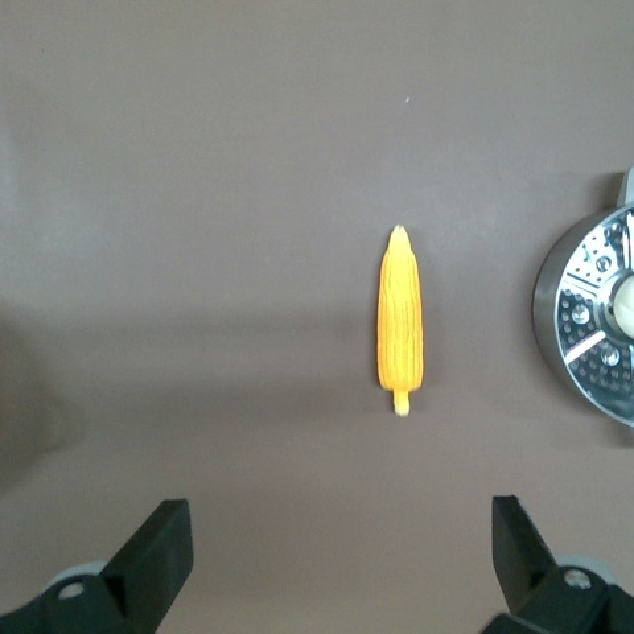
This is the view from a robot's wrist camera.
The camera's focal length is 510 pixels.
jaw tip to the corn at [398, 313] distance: 15 in.
